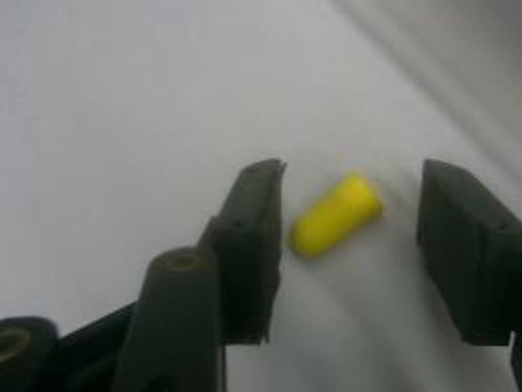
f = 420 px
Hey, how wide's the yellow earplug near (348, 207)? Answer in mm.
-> 11 millimetres
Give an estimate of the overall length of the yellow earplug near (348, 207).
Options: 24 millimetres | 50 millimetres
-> 24 millimetres
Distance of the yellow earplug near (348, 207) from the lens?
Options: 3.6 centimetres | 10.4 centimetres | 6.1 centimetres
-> 10.4 centimetres
